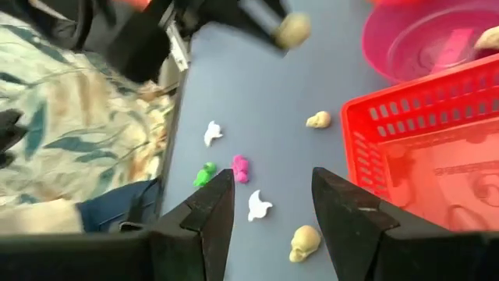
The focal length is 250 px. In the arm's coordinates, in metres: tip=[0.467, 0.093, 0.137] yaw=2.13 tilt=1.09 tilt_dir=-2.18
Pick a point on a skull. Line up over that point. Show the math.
Skull: at (306, 241)
Going straight down, the gripper lands at: (363, 239)
Offset right in the image ≈ -0.041 m
Offset up in the image ≈ 0.001 m
Image right, in the arm's axes = (cos(yaw), sin(yaw)) = (cos(2.13), sin(2.13)) = (-0.531, 0.848)
Image up, in the arm's axes = (-sin(yaw), cos(yaw)) = (-0.848, -0.531)
Move = offset right × image right + offset up × image up = -0.041 × (-0.531, 0.848) + 0.001 × (-0.848, -0.531) = (0.021, -0.035) m
Goal = tip + move = (0.467, 0.093) + (0.021, -0.035) = (0.488, 0.058) m
Length of the move = √(0.021² + (-0.035)²) = 0.041 m
Lined up already (within 0.02 m)? 0.041 ≥ 0.02, so no
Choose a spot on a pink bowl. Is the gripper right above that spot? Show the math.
Pink bowl: at (419, 36)
Going straight down, the gripper lands at: (363, 239)
Offset right in the image ≈ 0.096 m
Offset up in the image ≈ 0.164 m
Image right, in the arm's axes = (cos(yaw), sin(yaw)) = (cos(2.13), sin(2.13)) = (-0.531, 0.848)
Image up, in the arm's axes = (-sin(yaw), cos(yaw)) = (-0.848, -0.531)
Move = offset right × image right + offset up × image up = 0.096 × (-0.531, 0.848) + 0.164 × (-0.848, -0.531) = (-0.190, -0.006) m
Goal = tip + move = (0.467, 0.093) + (-0.190, -0.006) = (0.277, 0.087) m
Length of the move = √((-0.190)² + (-0.006)²) = 0.190 m
Lined up (within 0.02 m)? 0.190 ≥ 0.02, so no
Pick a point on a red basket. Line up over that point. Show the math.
Red basket: at (422, 125)
Going straight down, the gripper lands at: (363, 239)
Offset right in the image ≈ 0.067 m
Offset up in the image ≈ 0.071 m
Image right, in the arm's axes = (cos(yaw), sin(yaw)) = (cos(2.13), sin(2.13)) = (-0.531, 0.848)
Image up, in the arm's axes = (-sin(yaw), cos(yaw)) = (-0.848, -0.531)
Move = offset right × image right + offset up × image up = 0.067 × (-0.531, 0.848) + 0.071 × (-0.848, -0.531) = (-0.096, 0.019) m
Goal = tip + move = (0.467, 0.093) + (-0.096, 0.019) = (0.371, 0.112) m
Length of the move = √((-0.096)² + 0.019²) = 0.098 m
Lined up already (within 0.02 m)? 0.098 ≥ 0.02, so no
